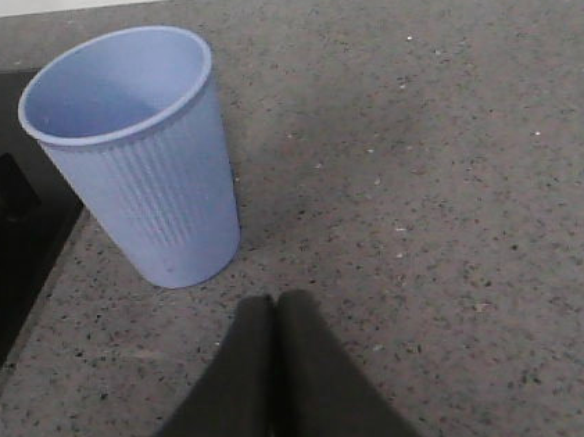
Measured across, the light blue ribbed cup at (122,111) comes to 7.1 cm.
